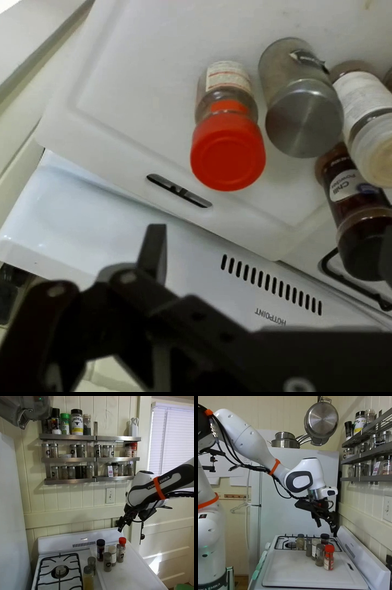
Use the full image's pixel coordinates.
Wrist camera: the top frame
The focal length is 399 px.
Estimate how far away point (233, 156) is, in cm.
22.5
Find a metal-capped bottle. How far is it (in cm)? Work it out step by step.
Position in the image: (302, 98)
Opposite edges: (266, 102), (336, 92)
Apparent span = sqrt((336 - 266)**2 + (102 - 92)**2) = 71 px
Actual span ~ 3.9 cm
Distance = focal length * actual span / apparent span = 399 * 3.9 / 71 = 21.9 cm
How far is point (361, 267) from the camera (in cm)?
27.8
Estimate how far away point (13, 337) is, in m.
0.090
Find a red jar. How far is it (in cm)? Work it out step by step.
Position in the image: (227, 95)
Opposite edges: (195, 126), (258, 126)
Apparent span = 258 - 195 = 63 px
Actual span ~ 3.7 cm
Distance = focal length * actual span / apparent span = 399 * 3.7 / 63 = 23.4 cm
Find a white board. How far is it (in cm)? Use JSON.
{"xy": [150, 109], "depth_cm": 33.3}
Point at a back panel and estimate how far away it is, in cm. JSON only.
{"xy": [199, 262], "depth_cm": 44.1}
